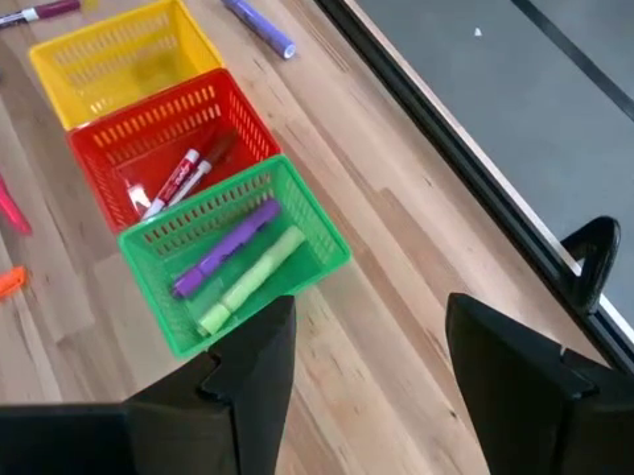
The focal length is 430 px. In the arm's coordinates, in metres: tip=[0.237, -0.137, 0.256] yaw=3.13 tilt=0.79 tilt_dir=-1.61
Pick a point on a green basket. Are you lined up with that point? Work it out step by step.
Green basket: at (164, 244)
Spot straight below the gripper: (338, 396)
Offset right in the image ≈ -0.151 m
Offset up in the image ≈ 0.117 m
Image right, in the arm's axes = (cos(yaw), sin(yaw)) = (cos(3.13), sin(3.13)) = (-1.000, 0.012)
Image up, in the arm's axes = (-sin(yaw), cos(yaw)) = (-0.012, -1.000)
Move = offset right · image right + offset up · image up = -0.151 · (-1.000, 0.012) + 0.117 · (-0.012, -1.000) = (0.150, -0.119) m
Target = tip + move = (0.237, -0.137) + (0.150, -0.119) = (0.387, -0.256) m
Length of the move = √(0.150² + (-0.119)²) = 0.191 m
Lined up (within 0.02 m)? 0.191 ≥ 0.02, so no
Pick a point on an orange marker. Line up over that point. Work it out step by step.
Orange marker: at (5, 284)
Spot straight below the gripper: (338, 396)
Offset right in the image ≈ -0.286 m
Offset up in the image ≈ 0.085 m
Image right, in the arm's axes = (cos(yaw), sin(yaw)) = (cos(3.13), sin(3.13)) = (-1.000, 0.012)
Image up, in the arm's axes = (-sin(yaw), cos(yaw)) = (-0.012, -1.000)
Move = offset right · image right + offset up · image up = -0.286 · (-1.000, 0.012) + 0.085 · (-0.012, -1.000) = (0.285, -0.088) m
Target = tip + move = (0.237, -0.137) + (0.285, -0.088) = (0.522, -0.225) m
Length of the move = √(0.285² + (-0.088)²) = 0.298 m
Lined up before moving (within 0.02 m)? 0.298 ≥ 0.02, so no
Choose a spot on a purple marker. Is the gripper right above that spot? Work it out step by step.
Purple marker: at (190, 279)
Spot straight below the gripper: (338, 396)
Offset right in the image ≈ -0.126 m
Offset up in the image ≈ 0.090 m
Image right, in the arm's axes = (cos(yaw), sin(yaw)) = (cos(3.13), sin(3.13)) = (-1.000, 0.012)
Image up, in the arm's axes = (-sin(yaw), cos(yaw)) = (-0.012, -1.000)
Move = offset right · image right + offset up · image up = -0.126 · (-1.000, 0.012) + 0.090 · (-0.012, -1.000) = (0.125, -0.092) m
Target = tip + move = (0.237, -0.137) + (0.125, -0.092) = (0.362, -0.229) m
Length of the move = √(0.125² + (-0.092)²) = 0.155 m
Lined up (within 0.02 m)? 0.155 ≥ 0.02, so no
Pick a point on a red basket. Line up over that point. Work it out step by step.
Red basket: at (132, 145)
Spot straight below the gripper: (338, 396)
Offset right in the image ≈ -0.199 m
Offset up in the image ≈ 0.219 m
Image right, in the arm's axes = (cos(yaw), sin(yaw)) = (cos(3.13), sin(3.13)) = (-1.000, 0.012)
Image up, in the arm's axes = (-sin(yaw), cos(yaw)) = (-0.012, -1.000)
Move = offset right · image right + offset up · image up = -0.199 · (-1.000, 0.012) + 0.219 · (-0.012, -1.000) = (0.196, -0.221) m
Target = tip + move = (0.237, -0.137) + (0.196, -0.221) = (0.433, -0.358) m
Length of the move = √(0.196² + (-0.221)²) = 0.295 m
Lined up before moving (within 0.02 m)? 0.295 ≥ 0.02, so no
